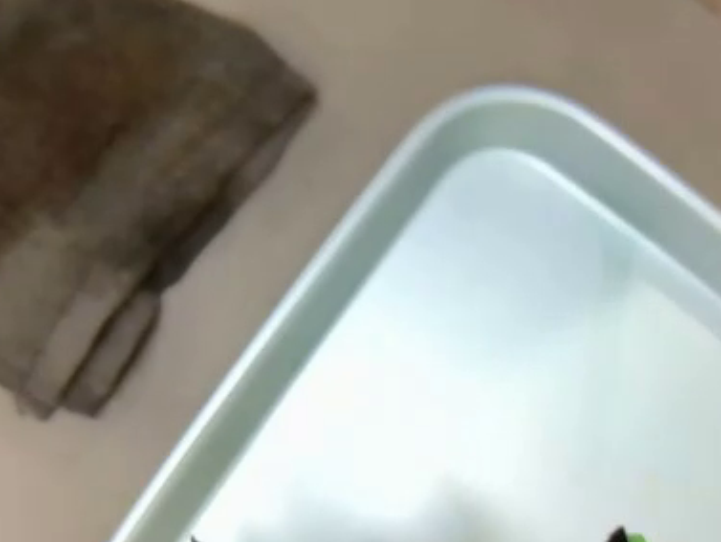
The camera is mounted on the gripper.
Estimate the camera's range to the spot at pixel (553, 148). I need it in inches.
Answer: 10.6 in
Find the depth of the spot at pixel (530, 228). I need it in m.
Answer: 0.266 m
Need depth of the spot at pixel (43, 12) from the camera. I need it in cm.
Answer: 26.9 cm
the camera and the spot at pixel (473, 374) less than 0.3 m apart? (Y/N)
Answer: Y
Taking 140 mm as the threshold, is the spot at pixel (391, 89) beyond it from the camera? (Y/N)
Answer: Y
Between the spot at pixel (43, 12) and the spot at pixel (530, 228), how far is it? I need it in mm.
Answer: 225 mm
